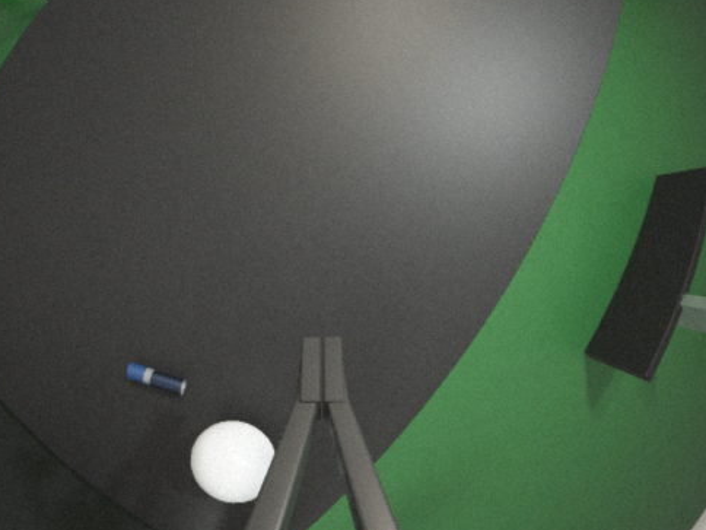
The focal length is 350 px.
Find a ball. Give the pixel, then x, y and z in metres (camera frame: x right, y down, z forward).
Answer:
(231,460), at (-0.079, 0.135, 0.205)

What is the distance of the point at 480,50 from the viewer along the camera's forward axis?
27.3 centimetres

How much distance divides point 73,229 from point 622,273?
5.166ft

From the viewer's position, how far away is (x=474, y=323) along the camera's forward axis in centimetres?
28.4

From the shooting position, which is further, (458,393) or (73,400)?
(458,393)

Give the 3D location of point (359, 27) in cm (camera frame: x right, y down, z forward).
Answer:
(1.2, -20.5, 25.8)

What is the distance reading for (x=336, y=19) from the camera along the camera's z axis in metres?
0.26

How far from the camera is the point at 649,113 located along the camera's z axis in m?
1.11

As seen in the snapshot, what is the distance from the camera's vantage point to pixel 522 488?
1113mm

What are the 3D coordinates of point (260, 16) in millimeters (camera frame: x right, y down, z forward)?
(-74, -217, 246)

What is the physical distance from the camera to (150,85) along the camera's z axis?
23.7 centimetres

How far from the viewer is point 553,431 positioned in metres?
1.11

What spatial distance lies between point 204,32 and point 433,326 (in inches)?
12.53

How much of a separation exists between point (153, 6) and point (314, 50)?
16.8cm

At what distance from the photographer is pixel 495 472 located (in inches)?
42.68

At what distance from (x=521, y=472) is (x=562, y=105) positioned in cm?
133.4

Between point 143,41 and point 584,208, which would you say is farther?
point 584,208

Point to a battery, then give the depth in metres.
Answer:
(156,378), 0.239 metres
